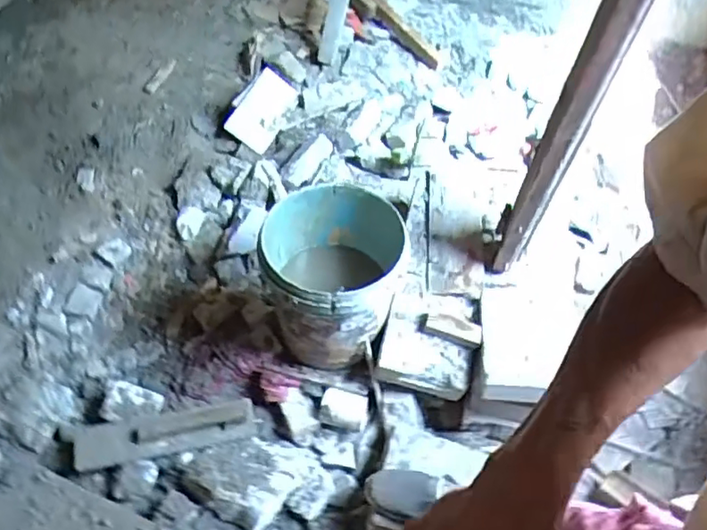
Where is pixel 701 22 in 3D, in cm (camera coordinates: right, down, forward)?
(137.6, -96.0, 245.0)

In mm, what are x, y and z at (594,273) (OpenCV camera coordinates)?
(716, 25, 1826)

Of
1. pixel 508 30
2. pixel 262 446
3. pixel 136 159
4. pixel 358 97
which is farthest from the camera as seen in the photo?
pixel 508 30

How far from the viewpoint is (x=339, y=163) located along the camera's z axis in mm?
1951

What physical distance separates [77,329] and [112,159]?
678 mm

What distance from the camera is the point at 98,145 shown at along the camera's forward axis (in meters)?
2.048

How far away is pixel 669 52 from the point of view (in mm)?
2532

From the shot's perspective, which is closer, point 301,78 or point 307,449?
point 307,449

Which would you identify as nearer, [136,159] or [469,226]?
[469,226]

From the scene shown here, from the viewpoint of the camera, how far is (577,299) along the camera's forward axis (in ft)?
5.819

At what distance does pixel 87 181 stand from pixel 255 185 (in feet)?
1.825

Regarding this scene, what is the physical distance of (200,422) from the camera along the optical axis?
141.0cm

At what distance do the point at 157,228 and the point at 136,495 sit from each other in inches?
31.88

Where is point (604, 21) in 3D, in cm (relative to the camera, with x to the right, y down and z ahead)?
(39.4, -38.2, 96.6)

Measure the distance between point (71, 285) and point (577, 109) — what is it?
4.512ft

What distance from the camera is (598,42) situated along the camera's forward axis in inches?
38.53

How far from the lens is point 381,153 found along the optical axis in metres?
2.015

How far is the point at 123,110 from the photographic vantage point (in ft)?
7.118

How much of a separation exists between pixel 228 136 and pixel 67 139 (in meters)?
0.571

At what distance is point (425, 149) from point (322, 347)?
0.923 metres

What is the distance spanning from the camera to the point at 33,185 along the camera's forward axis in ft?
6.352

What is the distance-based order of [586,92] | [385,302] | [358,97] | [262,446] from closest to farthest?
[586,92] → [385,302] → [262,446] → [358,97]

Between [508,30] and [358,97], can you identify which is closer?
[358,97]
